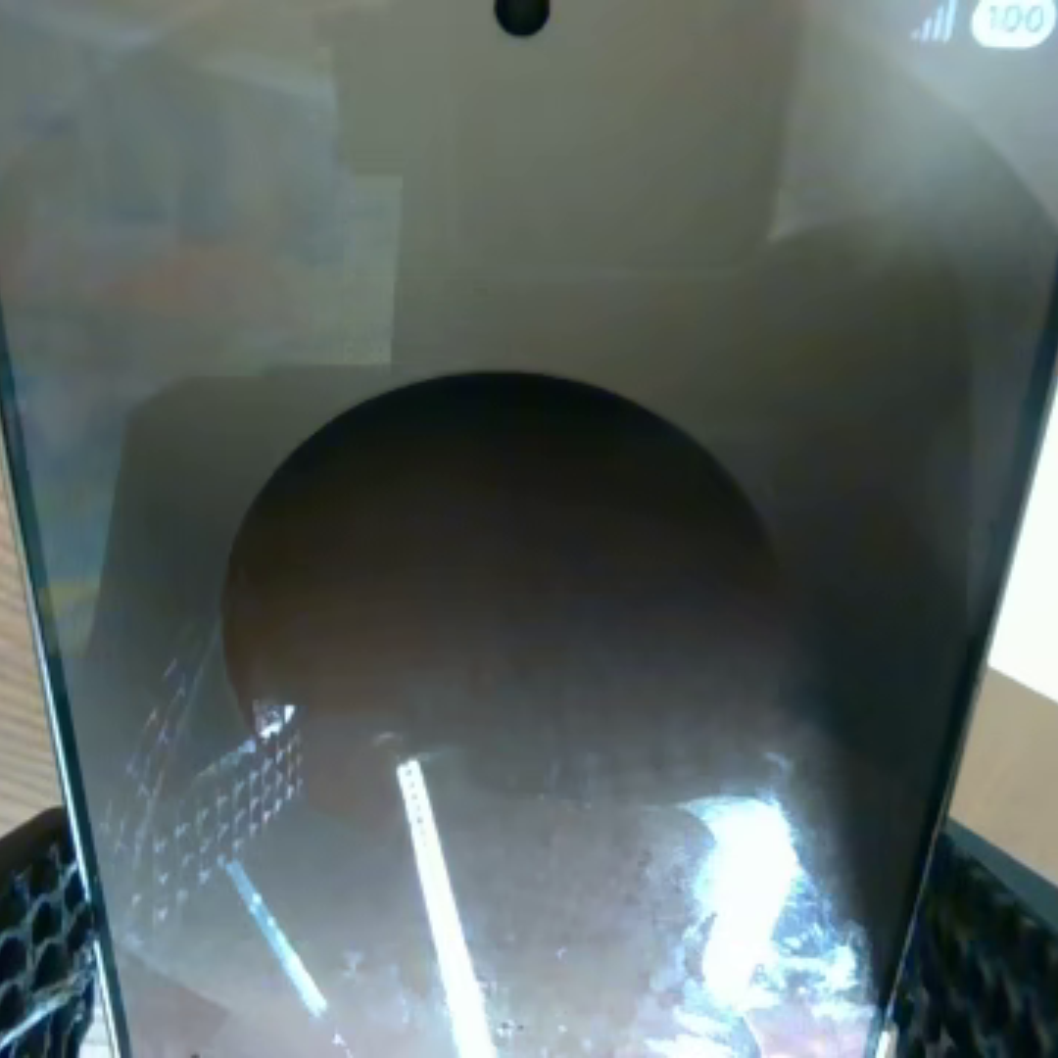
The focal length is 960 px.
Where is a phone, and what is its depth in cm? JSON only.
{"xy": [527, 307], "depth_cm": 7.2}
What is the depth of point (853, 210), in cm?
6.9
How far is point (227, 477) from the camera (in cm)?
7.7
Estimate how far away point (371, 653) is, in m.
0.083
